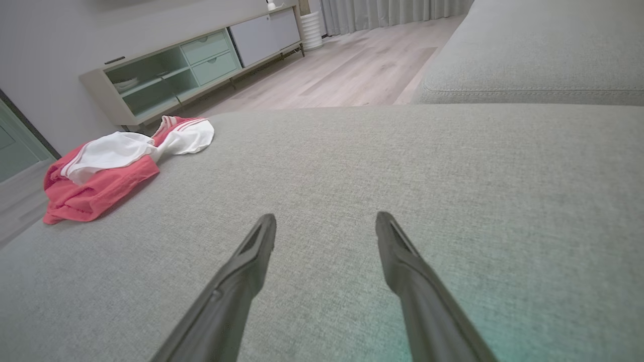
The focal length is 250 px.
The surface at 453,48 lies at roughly 0.551 m from the camera.
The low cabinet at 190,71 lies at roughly 1.802 m from the camera.
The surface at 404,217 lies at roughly 0.157 m from the camera.
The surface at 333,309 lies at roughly 0.127 m from the camera.
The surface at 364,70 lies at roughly 1.830 m from the camera.
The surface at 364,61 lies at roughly 2.038 m from the camera.
